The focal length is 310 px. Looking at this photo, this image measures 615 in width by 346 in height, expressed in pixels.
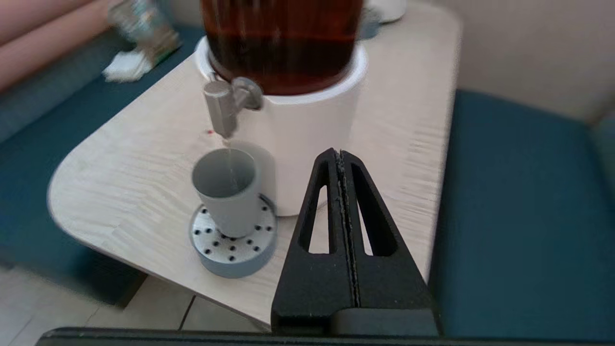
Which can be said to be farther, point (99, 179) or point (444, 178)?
point (444, 178)

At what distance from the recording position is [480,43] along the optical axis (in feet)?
3.72

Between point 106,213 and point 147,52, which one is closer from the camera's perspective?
point 106,213

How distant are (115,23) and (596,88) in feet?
5.88

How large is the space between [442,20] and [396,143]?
0.60 meters

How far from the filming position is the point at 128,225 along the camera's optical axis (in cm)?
47.7

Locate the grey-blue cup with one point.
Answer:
[228,190]

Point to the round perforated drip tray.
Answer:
[234,242]

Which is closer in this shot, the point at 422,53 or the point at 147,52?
the point at 422,53

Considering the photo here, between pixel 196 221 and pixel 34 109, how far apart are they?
100.6 cm

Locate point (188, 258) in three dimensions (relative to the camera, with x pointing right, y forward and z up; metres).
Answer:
(-0.175, 0.446, -0.124)

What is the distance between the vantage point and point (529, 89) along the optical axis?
46.81 inches

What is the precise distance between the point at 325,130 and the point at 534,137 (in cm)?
103.9

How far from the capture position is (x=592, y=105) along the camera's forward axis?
1.16m

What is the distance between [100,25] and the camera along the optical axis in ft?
3.63

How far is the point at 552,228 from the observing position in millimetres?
839

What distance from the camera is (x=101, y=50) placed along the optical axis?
1178mm

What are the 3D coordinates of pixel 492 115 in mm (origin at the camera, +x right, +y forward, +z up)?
(676, 1129, 212)

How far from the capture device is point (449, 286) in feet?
2.42
